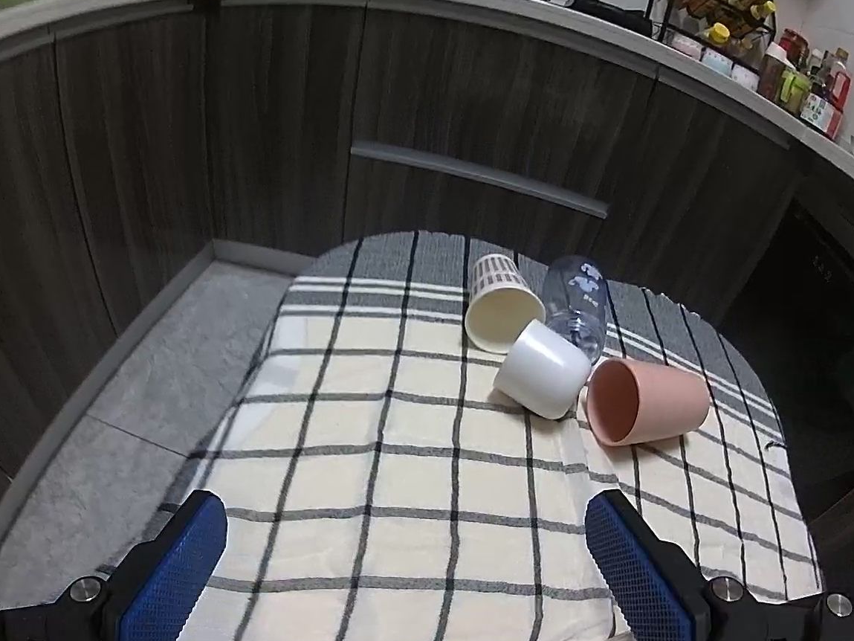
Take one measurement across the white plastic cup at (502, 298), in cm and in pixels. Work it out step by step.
True size: about 6.9 cm
Opposite edges: (464, 325), (525, 283)
Size in the image = sqrt((525 - 464)^2 + (325 - 283)^2) = 74 px
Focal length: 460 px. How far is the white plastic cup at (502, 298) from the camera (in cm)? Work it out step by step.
Distance from the camera = focal length * true size / size in the image = 460 * 6.9 / 74 = 42.9 cm
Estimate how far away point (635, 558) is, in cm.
8.2
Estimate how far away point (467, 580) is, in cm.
27.7
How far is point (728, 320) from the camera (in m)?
0.954
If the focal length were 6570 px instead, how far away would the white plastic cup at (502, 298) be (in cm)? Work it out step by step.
Distance from the camera = focal length * true size / size in the image = 6570 * 6.9 / 74 = 612.6 cm
